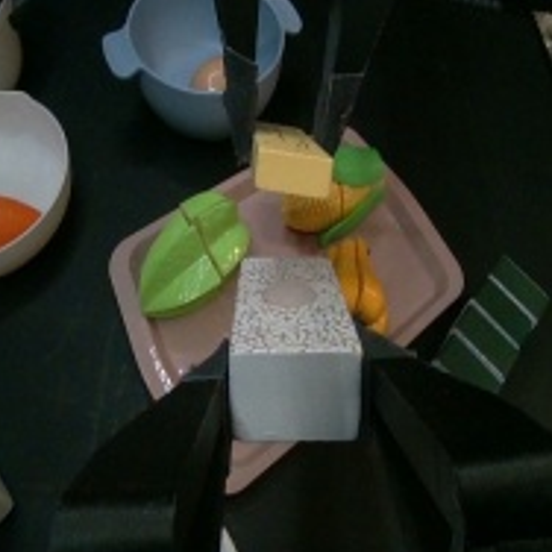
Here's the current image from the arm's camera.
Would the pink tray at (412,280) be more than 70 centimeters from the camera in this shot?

No

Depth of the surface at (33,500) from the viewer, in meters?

0.238

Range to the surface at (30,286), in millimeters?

290

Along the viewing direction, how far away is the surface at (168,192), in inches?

13.2

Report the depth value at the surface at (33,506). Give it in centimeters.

23.6

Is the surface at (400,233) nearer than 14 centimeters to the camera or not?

No

